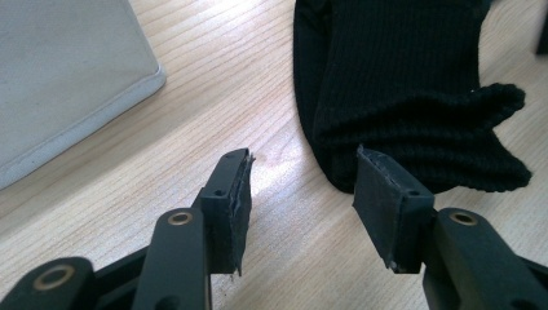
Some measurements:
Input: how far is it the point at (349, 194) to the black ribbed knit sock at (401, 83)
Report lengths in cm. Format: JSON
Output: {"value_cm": 5.3}
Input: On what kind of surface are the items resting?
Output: A light wood-grain surface.
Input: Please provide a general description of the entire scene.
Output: A black ribbed knit item, which resembles a sock, lies on a light wood-grain surface. A pale grey object with a rounded corner is partly visible at the upper left. The two dark jaws of a gripper extend into the view from the lower edge.
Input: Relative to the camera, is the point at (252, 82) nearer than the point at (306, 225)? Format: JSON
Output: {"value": false}
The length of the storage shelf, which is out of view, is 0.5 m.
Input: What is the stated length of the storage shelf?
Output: The stated length of the storage shelf is 0.5 m.
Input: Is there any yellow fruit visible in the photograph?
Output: No, there is no yellow fruit visible in the photograph.
